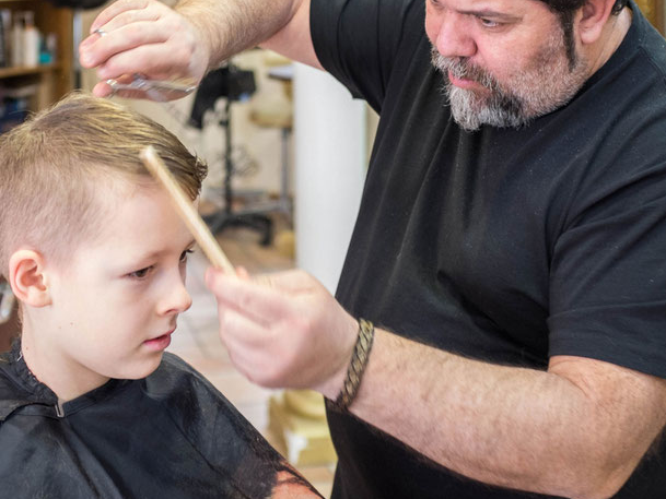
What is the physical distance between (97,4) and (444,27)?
4.41 meters

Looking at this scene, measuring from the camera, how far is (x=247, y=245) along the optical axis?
18.2 feet

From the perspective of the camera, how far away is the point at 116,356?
1212 mm

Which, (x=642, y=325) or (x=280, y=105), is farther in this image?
(x=280, y=105)

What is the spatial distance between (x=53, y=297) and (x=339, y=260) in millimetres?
1903

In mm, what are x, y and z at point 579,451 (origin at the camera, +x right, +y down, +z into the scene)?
(236, 194, 1113)

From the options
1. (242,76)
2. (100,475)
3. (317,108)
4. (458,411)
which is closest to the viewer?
(458,411)

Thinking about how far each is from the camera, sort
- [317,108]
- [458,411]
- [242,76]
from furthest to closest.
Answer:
1. [242,76]
2. [317,108]
3. [458,411]

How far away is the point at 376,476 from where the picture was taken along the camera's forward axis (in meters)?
1.49

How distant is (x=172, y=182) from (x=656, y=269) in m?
0.49

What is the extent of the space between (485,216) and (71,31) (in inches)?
217

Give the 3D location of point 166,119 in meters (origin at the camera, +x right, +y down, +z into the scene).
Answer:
(-0.93, -0.73, 6.25)

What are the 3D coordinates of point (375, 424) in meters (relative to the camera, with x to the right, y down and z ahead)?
(0.04, 0.17, 1.11)

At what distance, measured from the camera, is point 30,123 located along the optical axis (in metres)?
1.22

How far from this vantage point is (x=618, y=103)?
4.12 ft

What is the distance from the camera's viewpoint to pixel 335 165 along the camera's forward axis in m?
3.03

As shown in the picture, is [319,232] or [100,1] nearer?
[319,232]

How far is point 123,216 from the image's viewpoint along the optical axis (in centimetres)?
116

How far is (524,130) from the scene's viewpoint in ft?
4.34

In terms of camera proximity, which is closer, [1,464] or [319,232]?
[1,464]

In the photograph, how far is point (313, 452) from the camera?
3222 millimetres

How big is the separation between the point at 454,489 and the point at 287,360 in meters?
0.50

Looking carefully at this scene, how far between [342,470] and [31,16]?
5.23 metres
